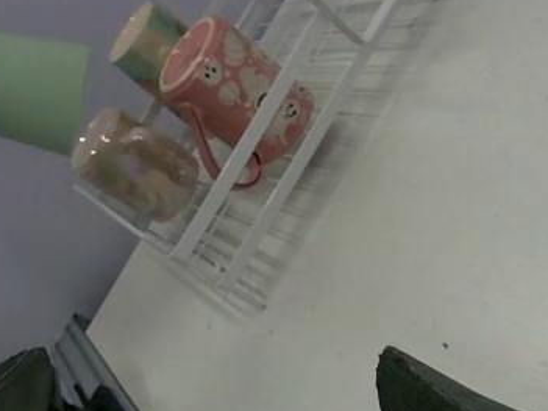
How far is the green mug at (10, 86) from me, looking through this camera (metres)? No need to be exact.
0.43
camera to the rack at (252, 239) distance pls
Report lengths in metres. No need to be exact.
0.53
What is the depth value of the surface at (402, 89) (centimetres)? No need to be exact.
57
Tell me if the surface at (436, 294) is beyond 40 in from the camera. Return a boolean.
false
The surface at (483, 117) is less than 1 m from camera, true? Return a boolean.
true
